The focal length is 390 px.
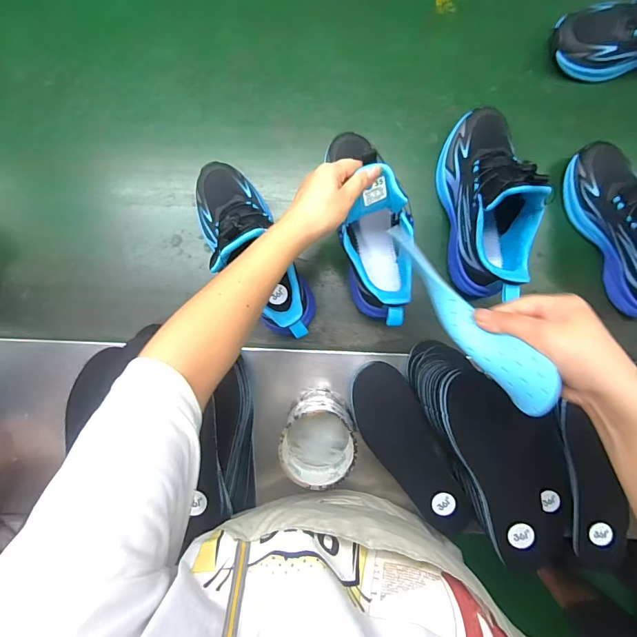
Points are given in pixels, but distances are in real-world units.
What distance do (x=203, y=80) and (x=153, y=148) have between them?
12.0cm

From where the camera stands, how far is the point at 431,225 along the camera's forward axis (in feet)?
1.799

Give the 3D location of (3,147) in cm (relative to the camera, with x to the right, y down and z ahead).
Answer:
(-44.4, -24.2, 54.8)

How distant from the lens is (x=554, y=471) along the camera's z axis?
51.6cm

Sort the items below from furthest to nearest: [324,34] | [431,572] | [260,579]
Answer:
[324,34] > [431,572] > [260,579]

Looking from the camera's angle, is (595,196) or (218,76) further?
(218,76)

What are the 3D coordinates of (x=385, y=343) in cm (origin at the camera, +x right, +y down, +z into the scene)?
(9.3, 3.5, 54.5)

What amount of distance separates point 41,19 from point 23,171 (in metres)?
0.214

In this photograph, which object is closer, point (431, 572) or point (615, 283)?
point (431, 572)

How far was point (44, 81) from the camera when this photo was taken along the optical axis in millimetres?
547

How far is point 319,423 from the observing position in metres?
0.467

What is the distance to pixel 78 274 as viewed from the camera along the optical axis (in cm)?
54.9

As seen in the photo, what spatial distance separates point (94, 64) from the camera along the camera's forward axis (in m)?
0.546

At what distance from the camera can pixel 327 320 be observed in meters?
0.545

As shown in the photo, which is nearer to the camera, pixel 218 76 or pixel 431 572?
pixel 431 572

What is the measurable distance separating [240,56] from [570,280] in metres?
0.579

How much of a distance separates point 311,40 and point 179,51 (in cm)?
18.7

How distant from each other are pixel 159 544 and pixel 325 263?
15.59 inches

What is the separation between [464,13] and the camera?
551 mm

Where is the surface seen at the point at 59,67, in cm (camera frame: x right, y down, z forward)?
(-36.5, -35.5, 54.8)

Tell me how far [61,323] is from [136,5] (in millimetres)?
458

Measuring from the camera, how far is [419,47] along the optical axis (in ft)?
1.810

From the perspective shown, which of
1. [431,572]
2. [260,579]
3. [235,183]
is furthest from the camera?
[235,183]
